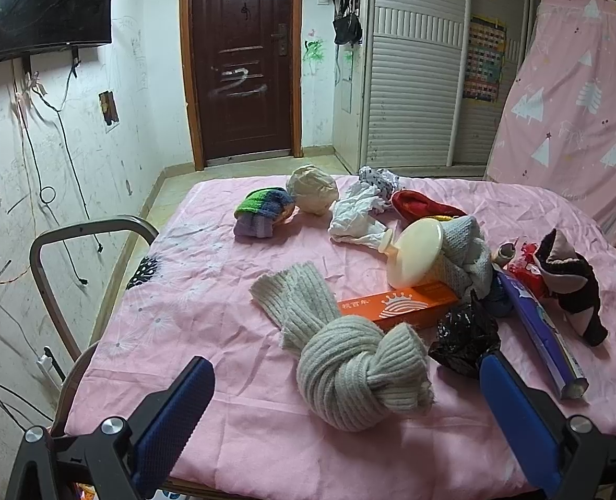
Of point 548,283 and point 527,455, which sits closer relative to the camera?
point 527,455

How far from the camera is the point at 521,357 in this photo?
187mm

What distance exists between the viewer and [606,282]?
0.765 feet

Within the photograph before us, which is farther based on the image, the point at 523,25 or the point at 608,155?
the point at 523,25

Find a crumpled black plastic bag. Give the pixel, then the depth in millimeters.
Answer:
(466,339), 167 millimeters

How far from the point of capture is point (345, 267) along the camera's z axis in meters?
0.281

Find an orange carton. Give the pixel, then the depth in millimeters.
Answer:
(403,305), 211 millimeters

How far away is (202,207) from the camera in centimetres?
38.1

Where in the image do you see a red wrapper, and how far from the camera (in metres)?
(526,268), 0.232 metres

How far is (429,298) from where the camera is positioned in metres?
0.215

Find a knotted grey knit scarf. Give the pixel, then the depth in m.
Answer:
(354, 373), 0.142 m

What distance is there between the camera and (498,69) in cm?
186.6

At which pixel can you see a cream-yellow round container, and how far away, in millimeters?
[416,253], 231 millimeters

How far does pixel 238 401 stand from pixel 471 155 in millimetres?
2661

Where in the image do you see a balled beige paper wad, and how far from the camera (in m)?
[313,187], 0.333 m

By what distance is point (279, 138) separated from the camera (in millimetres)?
2585

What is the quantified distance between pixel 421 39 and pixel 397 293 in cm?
212.2

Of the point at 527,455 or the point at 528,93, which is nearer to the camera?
the point at 527,455

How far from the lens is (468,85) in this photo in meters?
1.929

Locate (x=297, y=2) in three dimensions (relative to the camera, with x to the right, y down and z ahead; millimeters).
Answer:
(-144, -1872, 1889)

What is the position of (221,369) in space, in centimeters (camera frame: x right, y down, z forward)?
(-5.9, 7.7, 19.6)

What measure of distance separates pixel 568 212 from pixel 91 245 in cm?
156.8

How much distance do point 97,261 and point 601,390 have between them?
1588 mm
